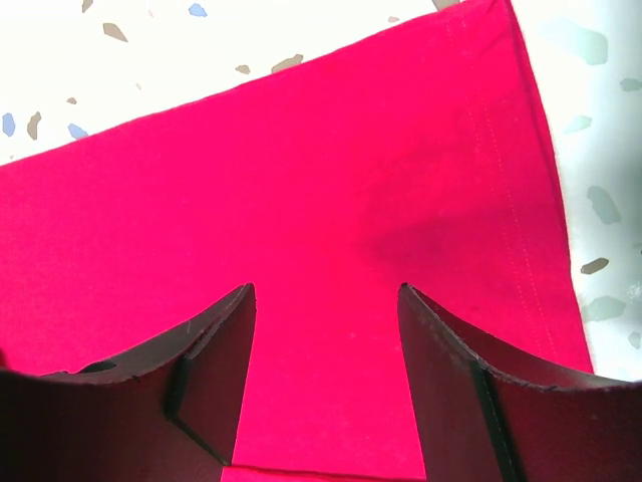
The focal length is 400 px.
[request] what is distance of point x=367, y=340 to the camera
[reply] Approx. 22 centimeters.
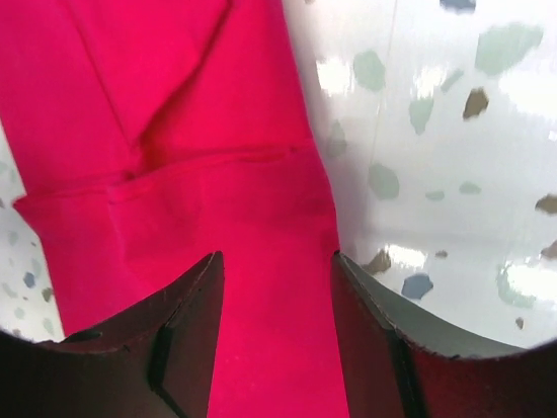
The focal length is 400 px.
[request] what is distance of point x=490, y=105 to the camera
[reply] Approx. 16 centimeters.
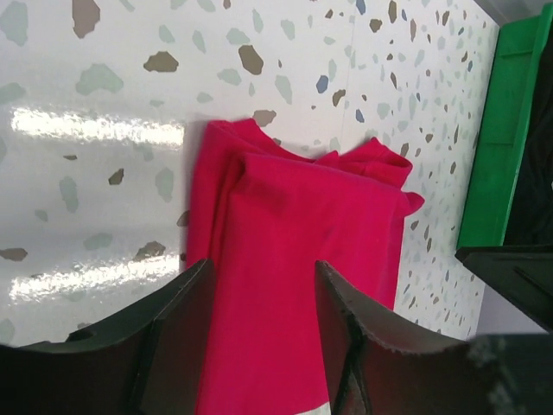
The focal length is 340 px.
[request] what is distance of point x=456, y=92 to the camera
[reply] Approx. 43 centimeters.
